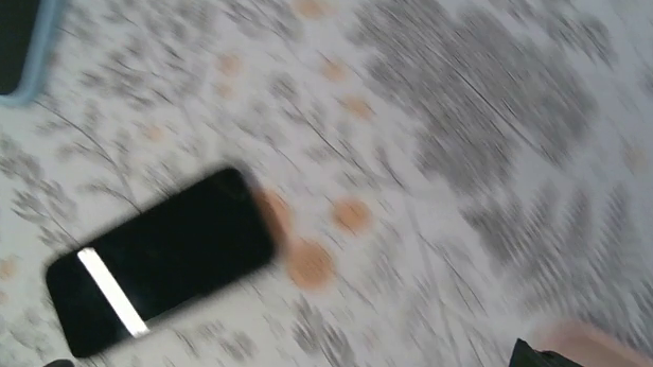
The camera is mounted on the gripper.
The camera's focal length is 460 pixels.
the phone at column 174, row 254 width across:
6 cm.
distance camera to the light blue case at column 24, row 93:
31 cm.
the phone at column 174, row 254 span:
15 cm.
